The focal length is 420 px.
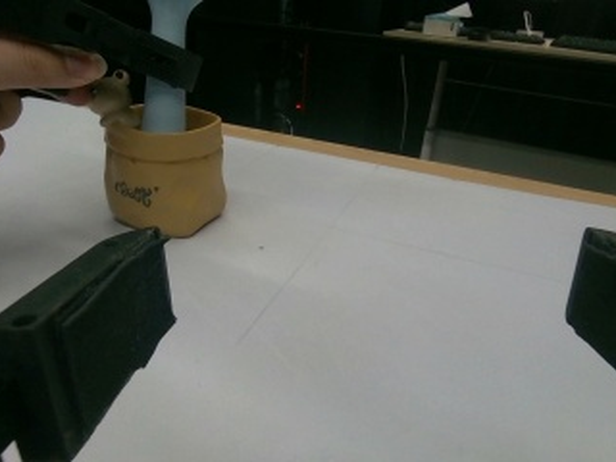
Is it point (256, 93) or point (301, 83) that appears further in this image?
point (301, 83)

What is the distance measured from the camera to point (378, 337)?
0.22 metres

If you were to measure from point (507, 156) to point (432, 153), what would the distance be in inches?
11.31

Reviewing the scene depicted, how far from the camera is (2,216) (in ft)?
1.05

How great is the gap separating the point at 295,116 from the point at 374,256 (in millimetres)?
1863

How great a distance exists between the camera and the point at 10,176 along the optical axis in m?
0.38

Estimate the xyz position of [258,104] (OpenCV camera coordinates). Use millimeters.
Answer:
(-213, -558, 1866)

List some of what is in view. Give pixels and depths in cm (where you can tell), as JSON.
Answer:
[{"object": "small tan cup", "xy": [164, 172], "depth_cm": 27.9}, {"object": "handle", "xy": [164, 95]}]

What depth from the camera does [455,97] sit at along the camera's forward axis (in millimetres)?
1580

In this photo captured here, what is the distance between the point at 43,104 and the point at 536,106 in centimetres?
152.8

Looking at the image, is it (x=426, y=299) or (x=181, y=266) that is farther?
(x=181, y=266)

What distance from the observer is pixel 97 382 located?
0.228ft

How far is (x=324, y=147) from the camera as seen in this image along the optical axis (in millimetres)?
550

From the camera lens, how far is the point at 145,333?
0.08 metres

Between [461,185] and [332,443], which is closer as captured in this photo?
[332,443]

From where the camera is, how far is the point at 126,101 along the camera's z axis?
11.02 inches

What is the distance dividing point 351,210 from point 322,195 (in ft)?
0.12

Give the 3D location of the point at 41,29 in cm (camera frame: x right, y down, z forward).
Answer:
(-12.2, -9.2, 19.9)
